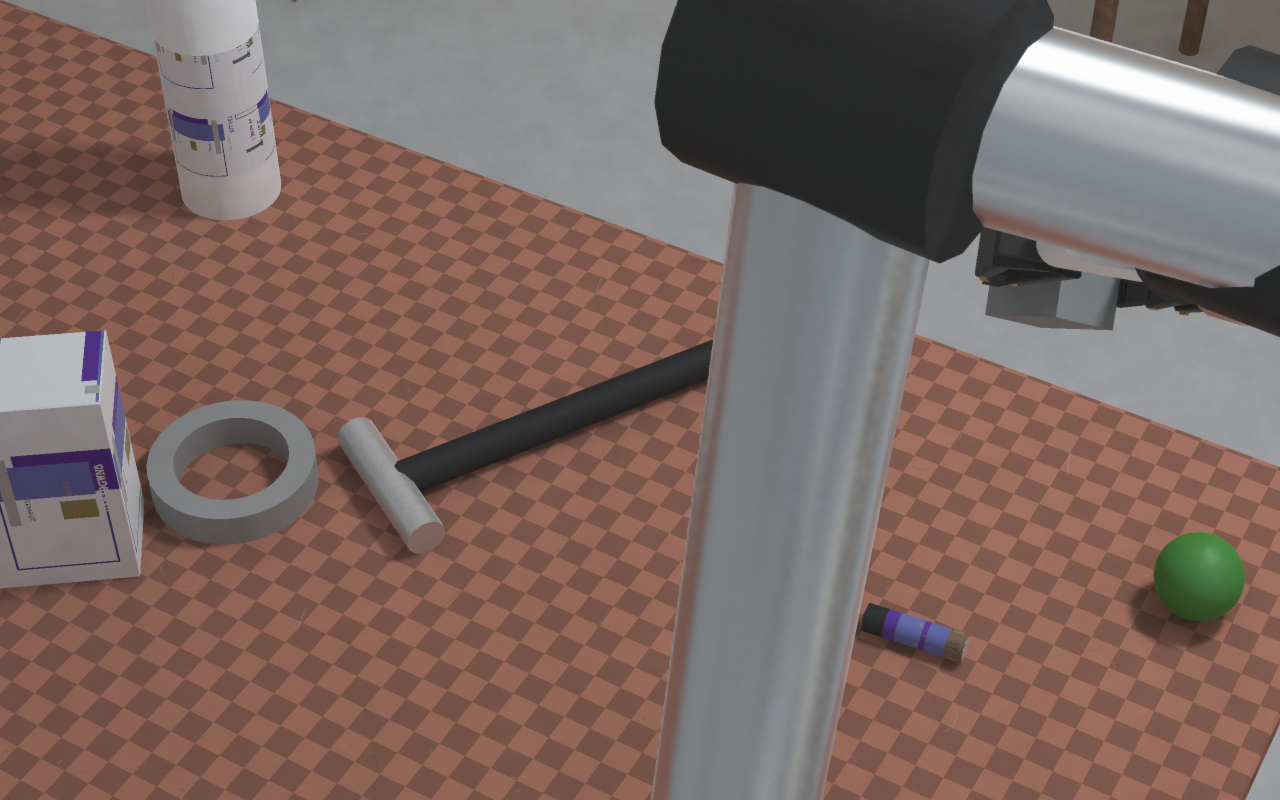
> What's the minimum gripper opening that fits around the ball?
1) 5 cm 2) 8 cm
1)
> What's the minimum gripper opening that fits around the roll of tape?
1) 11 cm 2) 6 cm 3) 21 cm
1)
